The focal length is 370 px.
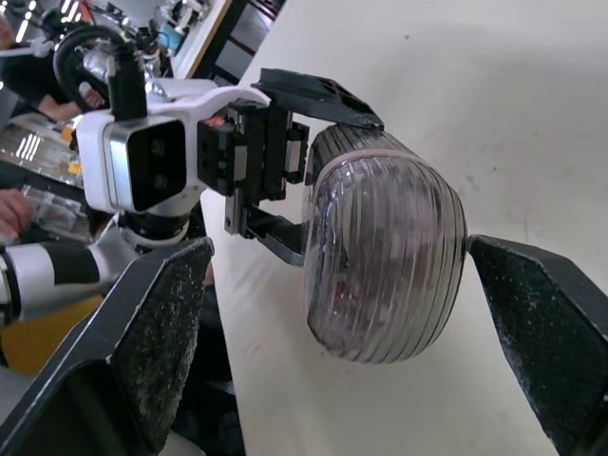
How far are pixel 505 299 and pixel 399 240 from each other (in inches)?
1.10

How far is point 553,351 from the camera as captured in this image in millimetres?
68

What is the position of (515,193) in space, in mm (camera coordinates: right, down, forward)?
(113, -19, 199)

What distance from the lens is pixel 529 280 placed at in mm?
74

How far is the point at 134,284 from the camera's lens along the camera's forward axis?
68 mm

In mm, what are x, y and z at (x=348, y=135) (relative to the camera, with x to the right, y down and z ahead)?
(16, -36, 142)

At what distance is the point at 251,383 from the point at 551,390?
11.55 inches

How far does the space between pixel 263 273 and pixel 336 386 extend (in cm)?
15.9

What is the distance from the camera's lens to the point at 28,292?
0.32 metres

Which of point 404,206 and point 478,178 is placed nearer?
point 404,206

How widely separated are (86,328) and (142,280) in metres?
0.01

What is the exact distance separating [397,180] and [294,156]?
5.11 inches

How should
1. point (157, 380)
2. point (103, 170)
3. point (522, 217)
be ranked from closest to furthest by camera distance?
point (157, 380) → point (103, 170) → point (522, 217)

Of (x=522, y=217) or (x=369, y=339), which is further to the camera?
(x=522, y=217)

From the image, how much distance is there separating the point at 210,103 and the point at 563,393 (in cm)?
18.8

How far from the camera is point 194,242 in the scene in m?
0.09

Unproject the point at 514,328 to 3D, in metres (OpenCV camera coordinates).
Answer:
(0.045, 0.022, 0.080)

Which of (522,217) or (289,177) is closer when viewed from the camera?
(522,217)

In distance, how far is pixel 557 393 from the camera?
68 millimetres

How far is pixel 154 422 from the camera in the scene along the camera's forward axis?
0.07 meters

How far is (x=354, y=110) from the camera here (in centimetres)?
15.2

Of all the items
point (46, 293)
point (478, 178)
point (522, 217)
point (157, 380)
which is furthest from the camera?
point (46, 293)

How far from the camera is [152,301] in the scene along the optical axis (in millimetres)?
67
